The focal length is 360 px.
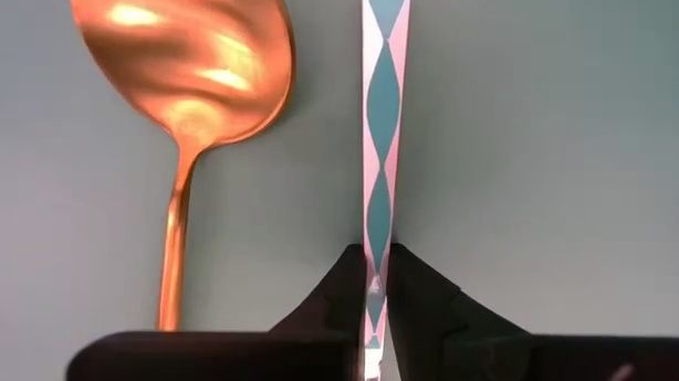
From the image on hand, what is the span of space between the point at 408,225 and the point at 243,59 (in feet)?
0.229

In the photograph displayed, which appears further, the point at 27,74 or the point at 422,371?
the point at 27,74

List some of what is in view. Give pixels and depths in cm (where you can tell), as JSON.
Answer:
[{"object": "copper spoon", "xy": [192, 94], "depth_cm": 9.1}, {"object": "patterned handle", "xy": [377, 126]}]

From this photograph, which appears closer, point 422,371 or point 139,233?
point 422,371

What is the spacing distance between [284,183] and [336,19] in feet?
0.154

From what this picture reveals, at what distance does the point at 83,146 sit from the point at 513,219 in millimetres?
135

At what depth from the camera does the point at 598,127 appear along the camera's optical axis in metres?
0.105

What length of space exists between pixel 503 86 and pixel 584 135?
29 millimetres

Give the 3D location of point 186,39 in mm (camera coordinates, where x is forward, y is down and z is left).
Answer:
(87, -37, 37)

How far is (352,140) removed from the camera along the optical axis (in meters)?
0.101

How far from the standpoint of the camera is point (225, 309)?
4.72 inches

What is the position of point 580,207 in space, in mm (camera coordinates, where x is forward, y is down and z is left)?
(113, 5, -76)

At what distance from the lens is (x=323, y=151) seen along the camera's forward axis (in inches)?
4.04

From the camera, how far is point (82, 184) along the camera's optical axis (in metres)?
0.111

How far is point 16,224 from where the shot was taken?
0.381ft

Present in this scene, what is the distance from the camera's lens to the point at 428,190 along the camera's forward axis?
112mm

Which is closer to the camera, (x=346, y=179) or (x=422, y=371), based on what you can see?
(x=422, y=371)

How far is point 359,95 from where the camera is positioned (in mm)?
97
